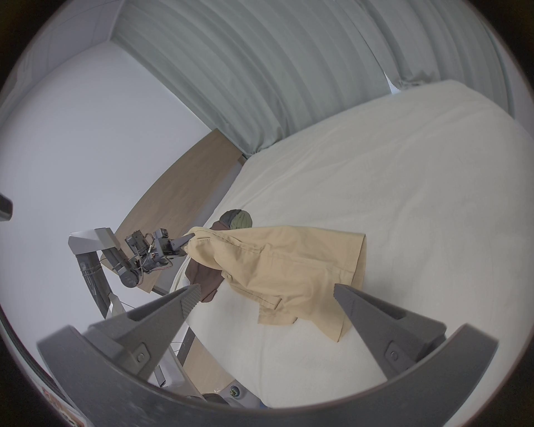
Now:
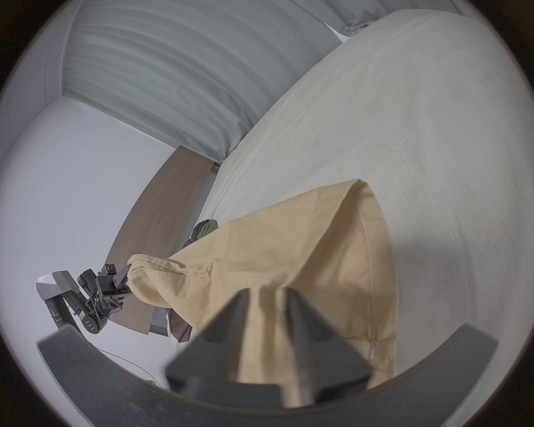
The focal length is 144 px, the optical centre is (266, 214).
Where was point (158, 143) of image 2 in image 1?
[195, 119]
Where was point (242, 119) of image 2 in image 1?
[281, 126]
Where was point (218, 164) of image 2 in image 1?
[245, 156]
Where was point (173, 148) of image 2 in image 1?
[209, 129]
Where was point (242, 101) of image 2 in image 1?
[288, 111]
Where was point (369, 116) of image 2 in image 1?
[381, 196]
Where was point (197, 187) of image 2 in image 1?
[223, 172]
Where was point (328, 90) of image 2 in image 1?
[365, 152]
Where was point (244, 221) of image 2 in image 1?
[301, 232]
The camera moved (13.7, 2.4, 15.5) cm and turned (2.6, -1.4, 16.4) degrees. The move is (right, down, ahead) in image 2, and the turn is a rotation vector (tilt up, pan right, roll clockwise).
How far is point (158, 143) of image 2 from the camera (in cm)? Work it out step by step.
Same point in image 1: (195, 119)
Lens distortion: too large to triangulate
Depth by eye ≈ 113.3 cm
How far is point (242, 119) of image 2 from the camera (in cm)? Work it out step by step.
Same point in image 1: (281, 126)
Lens distortion: too large to triangulate
Depth by eye ≈ 100.3 cm
